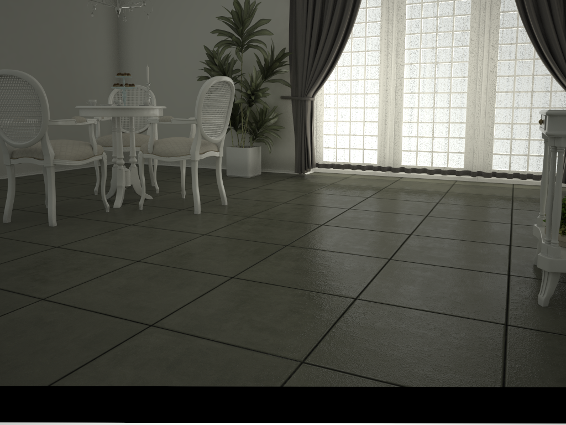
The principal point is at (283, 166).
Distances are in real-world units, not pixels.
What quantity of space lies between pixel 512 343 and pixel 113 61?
6.70 m

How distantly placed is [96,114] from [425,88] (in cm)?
340

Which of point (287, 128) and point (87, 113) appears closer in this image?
point (87, 113)

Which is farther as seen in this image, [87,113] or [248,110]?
[248,110]

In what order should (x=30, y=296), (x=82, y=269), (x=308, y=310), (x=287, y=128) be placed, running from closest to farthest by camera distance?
(x=308, y=310), (x=30, y=296), (x=82, y=269), (x=287, y=128)

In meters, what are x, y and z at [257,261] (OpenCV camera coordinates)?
(-0.14, 0.51, 2.60)

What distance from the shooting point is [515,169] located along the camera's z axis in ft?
16.6

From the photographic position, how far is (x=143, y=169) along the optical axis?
3895 millimetres

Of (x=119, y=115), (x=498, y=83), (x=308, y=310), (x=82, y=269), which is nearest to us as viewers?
(x=308, y=310)

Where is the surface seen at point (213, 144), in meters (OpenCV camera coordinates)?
(-0.57, -0.18, 3.99)

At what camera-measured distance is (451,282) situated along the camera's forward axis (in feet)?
7.50

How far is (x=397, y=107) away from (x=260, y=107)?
5.86 feet

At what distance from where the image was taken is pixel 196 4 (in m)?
6.55

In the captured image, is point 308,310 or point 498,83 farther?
point 498,83

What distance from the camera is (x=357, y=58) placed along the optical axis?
5580 mm

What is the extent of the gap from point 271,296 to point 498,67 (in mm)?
3951

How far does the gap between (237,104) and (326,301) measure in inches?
168

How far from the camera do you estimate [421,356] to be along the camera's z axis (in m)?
1.60

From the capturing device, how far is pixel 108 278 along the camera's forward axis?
233 cm

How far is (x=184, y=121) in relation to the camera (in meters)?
3.67

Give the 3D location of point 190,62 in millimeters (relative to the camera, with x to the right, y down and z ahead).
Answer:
(-1260, -1423, 6680)

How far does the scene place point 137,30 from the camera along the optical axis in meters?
7.02

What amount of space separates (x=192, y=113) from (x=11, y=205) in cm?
351
